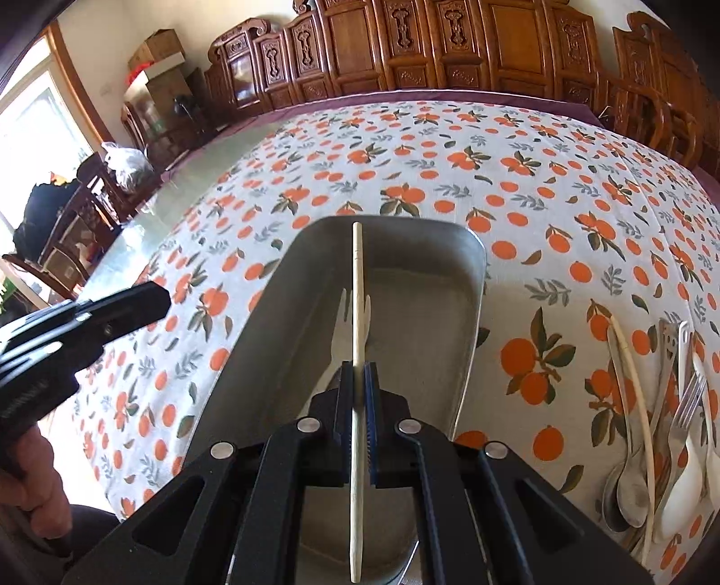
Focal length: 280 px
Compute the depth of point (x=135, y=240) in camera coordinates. 17.5 inches
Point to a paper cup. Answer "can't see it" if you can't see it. can't see it
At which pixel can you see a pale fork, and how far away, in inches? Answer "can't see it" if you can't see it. (x=342, y=333), 7.3 inches
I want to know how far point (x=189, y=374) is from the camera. 8.2 inches
